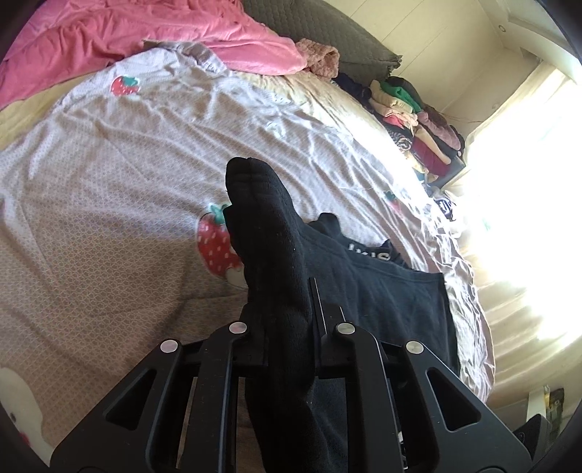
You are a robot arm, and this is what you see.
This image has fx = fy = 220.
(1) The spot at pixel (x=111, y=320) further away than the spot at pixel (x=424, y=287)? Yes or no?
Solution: No
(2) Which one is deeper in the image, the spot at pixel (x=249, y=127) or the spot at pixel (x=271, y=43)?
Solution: The spot at pixel (x=271, y=43)
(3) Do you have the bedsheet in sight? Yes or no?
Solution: Yes
